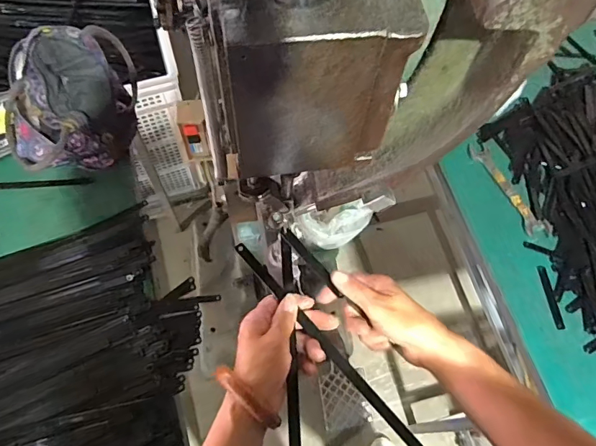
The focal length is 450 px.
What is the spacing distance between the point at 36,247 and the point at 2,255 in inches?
2.25

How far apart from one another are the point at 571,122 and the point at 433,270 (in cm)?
88.4

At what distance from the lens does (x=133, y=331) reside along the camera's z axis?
0.718 m

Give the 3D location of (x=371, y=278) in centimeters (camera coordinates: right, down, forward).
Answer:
(7.8, 6.0, 48.0)

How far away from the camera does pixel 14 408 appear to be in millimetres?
667

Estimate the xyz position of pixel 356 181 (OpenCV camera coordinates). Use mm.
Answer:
(47, -33, 361)

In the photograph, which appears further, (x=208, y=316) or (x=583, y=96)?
(x=208, y=316)

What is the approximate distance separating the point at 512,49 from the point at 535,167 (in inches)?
25.85

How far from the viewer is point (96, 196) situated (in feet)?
2.712

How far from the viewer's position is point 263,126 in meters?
0.269

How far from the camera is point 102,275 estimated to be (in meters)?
0.754

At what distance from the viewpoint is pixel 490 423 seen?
0.410 m

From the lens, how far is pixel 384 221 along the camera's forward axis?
175.9 centimetres

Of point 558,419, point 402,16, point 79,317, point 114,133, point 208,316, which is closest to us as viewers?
point 402,16

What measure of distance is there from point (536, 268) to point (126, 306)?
2.208 ft

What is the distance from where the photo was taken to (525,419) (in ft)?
1.296

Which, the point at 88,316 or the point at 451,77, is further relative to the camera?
the point at 88,316

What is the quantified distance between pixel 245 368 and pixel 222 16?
12.00 inches

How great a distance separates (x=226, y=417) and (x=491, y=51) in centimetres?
34.7

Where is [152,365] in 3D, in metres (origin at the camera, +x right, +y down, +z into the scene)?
(-0.229, 0.224, 0.707)

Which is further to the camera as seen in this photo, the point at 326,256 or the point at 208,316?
the point at 208,316

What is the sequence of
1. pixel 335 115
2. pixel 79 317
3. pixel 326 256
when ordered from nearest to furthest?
pixel 335 115 → pixel 326 256 → pixel 79 317

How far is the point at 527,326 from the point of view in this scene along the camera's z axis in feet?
2.263
